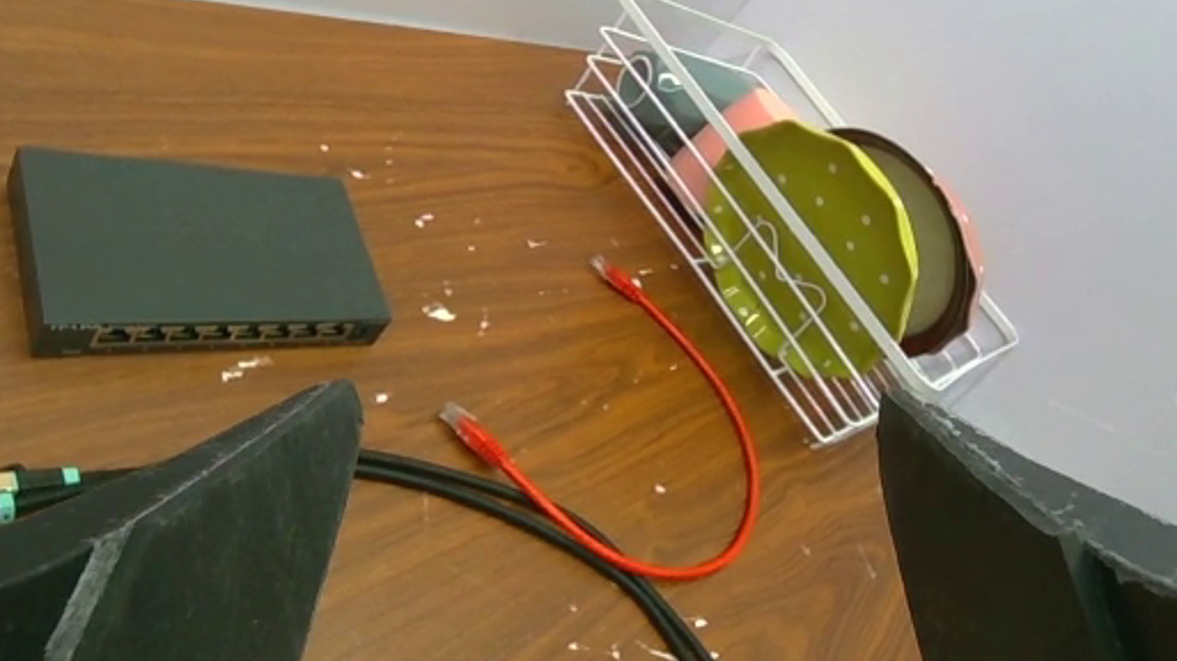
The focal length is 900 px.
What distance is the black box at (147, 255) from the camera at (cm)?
It's about 41 centimeters away.
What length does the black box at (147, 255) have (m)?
Looks like 0.16 meters.
